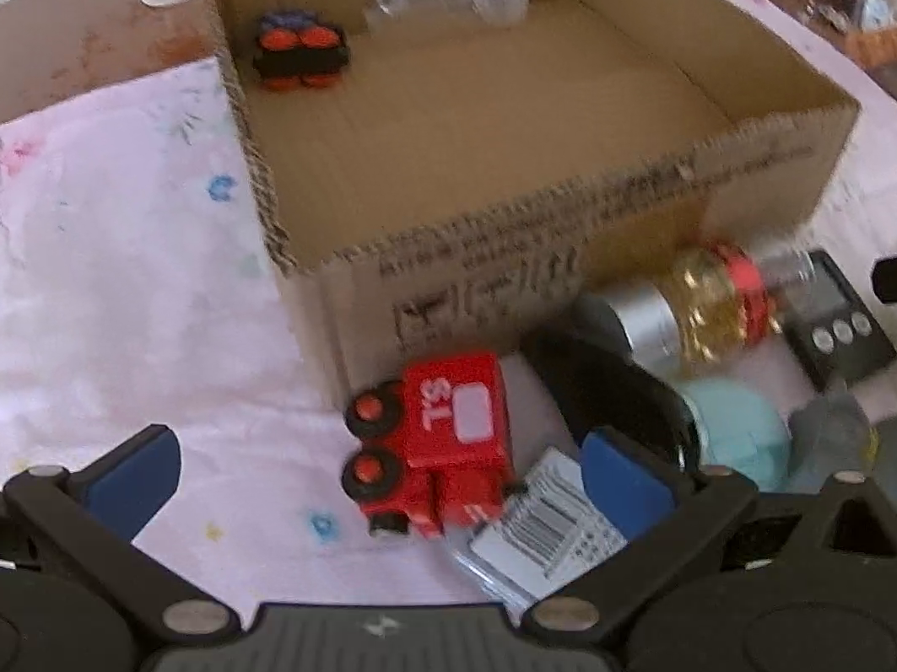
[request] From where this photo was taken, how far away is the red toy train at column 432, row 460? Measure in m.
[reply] The camera is 0.174 metres from the red toy train at column 432, row 460.
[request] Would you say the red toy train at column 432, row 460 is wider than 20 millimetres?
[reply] yes
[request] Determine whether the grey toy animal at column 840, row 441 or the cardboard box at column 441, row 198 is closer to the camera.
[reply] The grey toy animal is nearer.
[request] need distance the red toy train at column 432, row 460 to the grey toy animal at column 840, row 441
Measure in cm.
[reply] Roughly 13.2 centimetres in a straight line.
